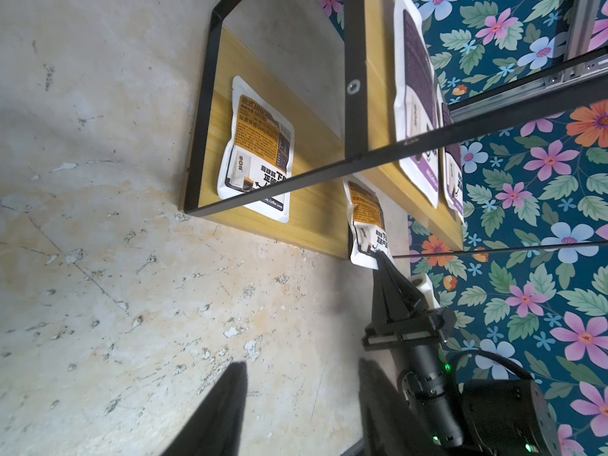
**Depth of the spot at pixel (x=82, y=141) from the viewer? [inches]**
7.1 in

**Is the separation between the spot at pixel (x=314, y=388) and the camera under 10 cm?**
Nope

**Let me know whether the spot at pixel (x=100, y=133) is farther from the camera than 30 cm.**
Nope

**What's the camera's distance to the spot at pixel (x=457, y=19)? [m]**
0.539 m

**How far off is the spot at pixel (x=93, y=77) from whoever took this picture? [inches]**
7.5 in

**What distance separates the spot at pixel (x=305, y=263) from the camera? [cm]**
35.4 cm

